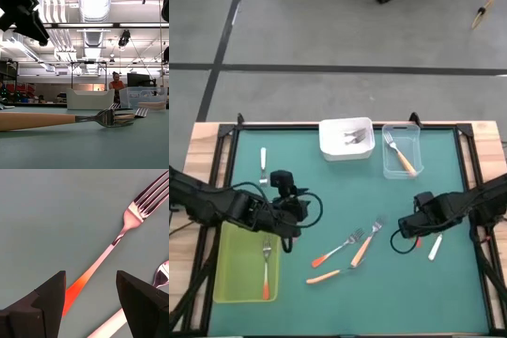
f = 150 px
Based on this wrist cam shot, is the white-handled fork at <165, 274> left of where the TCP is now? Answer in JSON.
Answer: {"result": false}
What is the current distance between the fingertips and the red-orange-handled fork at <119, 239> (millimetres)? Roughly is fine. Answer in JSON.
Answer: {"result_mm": 70}
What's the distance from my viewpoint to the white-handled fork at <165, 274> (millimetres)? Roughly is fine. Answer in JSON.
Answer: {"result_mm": 169}
